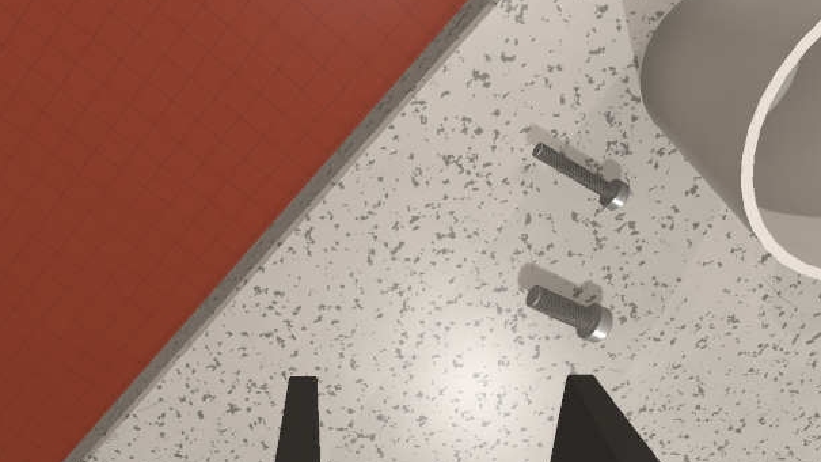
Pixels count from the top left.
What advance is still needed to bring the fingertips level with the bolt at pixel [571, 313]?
17.6 cm

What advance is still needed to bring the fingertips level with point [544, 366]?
18.7 cm

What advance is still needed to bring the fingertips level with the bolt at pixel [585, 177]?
17.9 cm

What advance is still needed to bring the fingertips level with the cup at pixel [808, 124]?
16.6 cm

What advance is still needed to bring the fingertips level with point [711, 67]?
12.9 cm

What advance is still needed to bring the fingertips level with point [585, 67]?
18.8 cm

